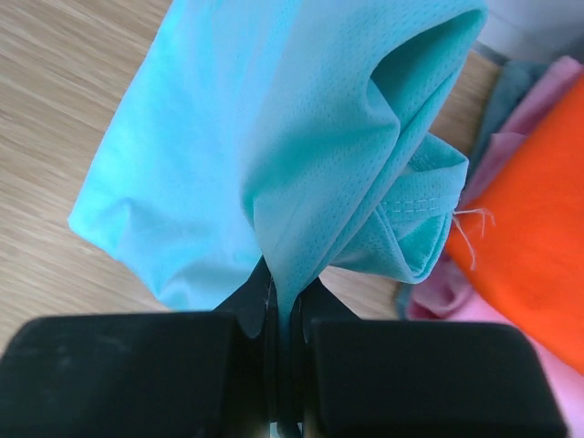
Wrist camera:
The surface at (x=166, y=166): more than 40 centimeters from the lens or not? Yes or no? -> no
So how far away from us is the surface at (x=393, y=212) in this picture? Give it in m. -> The camera is 0.132 meters from the surface at (x=393, y=212).
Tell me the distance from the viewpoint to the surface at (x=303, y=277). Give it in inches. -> It's about 3.9 inches away.
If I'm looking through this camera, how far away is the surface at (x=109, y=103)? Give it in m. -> Somewhere near 0.252 meters.
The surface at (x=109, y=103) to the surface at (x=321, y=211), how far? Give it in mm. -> Estimated: 224 millimeters.
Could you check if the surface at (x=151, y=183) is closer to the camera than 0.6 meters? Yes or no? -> yes
